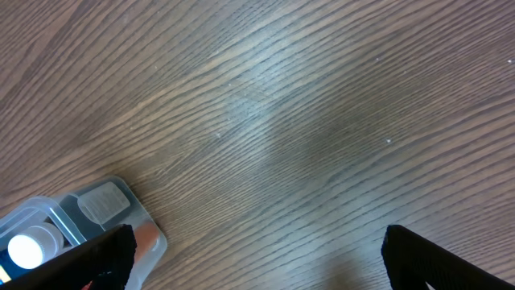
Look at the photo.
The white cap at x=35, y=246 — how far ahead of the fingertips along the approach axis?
About 0.077 meters.
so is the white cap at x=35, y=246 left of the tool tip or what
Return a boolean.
true
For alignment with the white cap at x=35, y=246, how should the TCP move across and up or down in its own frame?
0.172 meters to the left, then 0.085 meters down.
